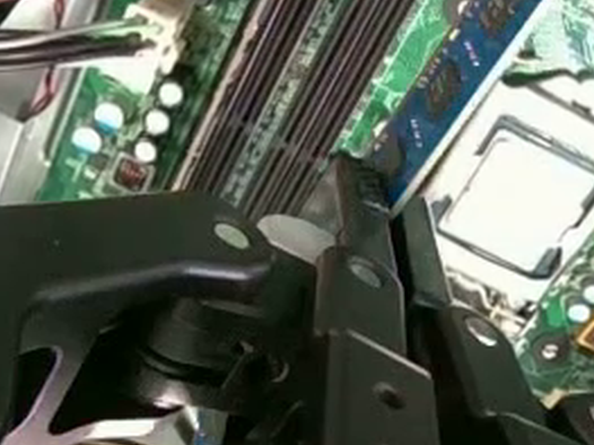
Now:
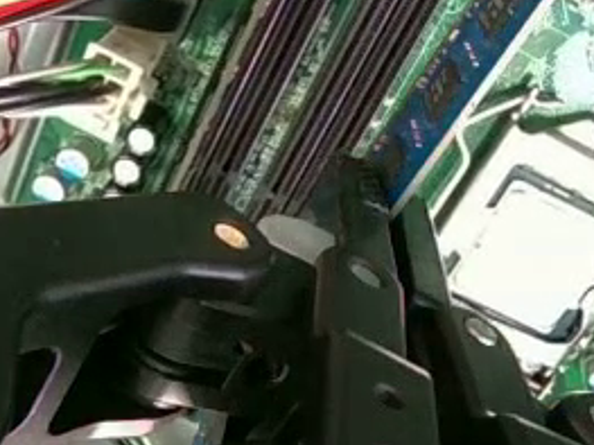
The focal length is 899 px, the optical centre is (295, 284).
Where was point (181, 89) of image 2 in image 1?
[206, 49]
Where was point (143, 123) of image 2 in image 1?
[172, 78]
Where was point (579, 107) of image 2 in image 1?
[556, 64]
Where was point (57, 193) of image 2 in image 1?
[94, 145]
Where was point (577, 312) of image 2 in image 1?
[556, 251]
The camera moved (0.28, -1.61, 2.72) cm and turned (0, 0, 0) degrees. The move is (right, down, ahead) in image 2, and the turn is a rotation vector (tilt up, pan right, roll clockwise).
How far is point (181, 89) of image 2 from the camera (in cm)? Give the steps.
In image 1: (206, 49)
Lens distortion: small
With the camera's turn undone = (206, 49) rotated by (0, 0, 0) degrees = (206, 49)
Disparity in y = 49 - 89 = -40 px
Pixels from centre = 49 - 284 = -235 px
Depth = (focal length * move down - pixels from centre * move ahead) / disparity = (899 * (-1.61) - (-235) * 2.72) / (-40) = (-1447.39 - (-639.2)) / (-40) = -808.19 / (-40) = 20.2 cm
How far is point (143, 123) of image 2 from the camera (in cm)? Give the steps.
In image 1: (172, 78)
Lens distortion: small
With the camera's turn undone = (172, 78) rotated by (0, 0, 0) degrees = (172, 78)
Disparity in y = 78 - 123 = -45 px
Pixels from centre = 78 - 284 = -206 px
Depth = (focal length * move down - pixels from centre * move ahead) / disparity = (899 * (-1.61) - (-206) * 2.72) / (-45) = (-1447.39 - (-560.32)) / (-45) = -887.07 / (-45) = 19.7 cm
